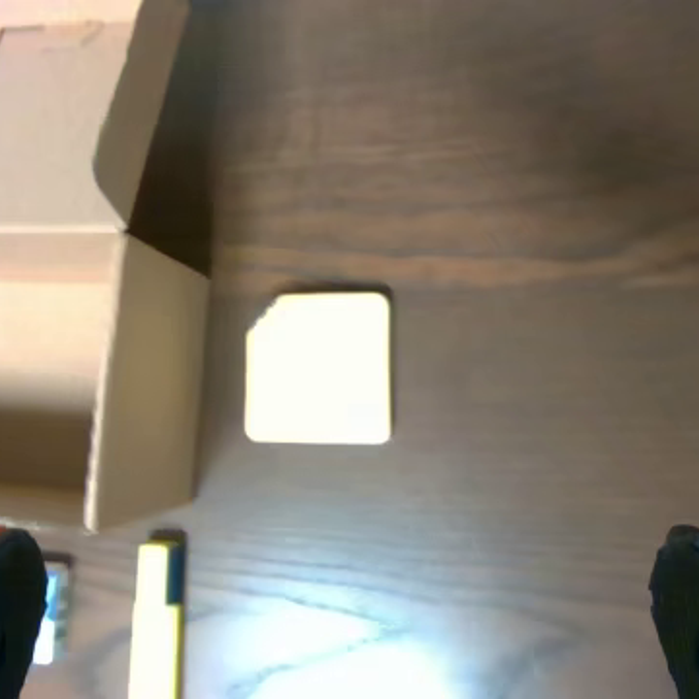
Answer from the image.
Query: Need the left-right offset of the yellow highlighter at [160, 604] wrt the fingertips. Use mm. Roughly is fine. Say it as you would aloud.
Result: One hundred five millimetres left.
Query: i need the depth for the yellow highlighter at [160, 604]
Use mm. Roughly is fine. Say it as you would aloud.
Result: Three hundred fifty-eight millimetres.
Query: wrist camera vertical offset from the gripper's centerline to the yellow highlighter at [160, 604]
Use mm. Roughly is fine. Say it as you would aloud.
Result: Two hundred eleven millimetres down.
